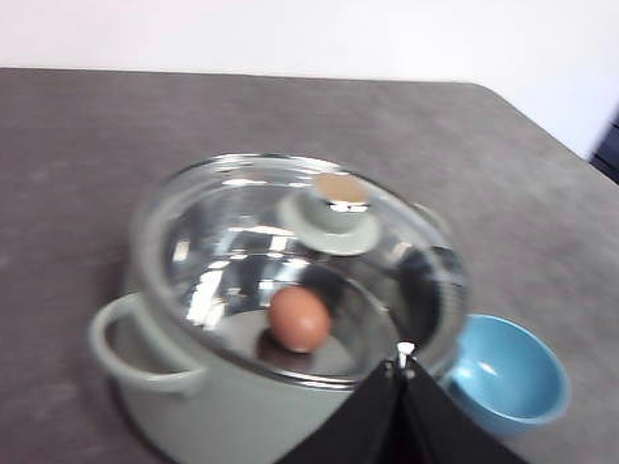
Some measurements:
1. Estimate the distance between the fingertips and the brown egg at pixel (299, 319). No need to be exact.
32 cm
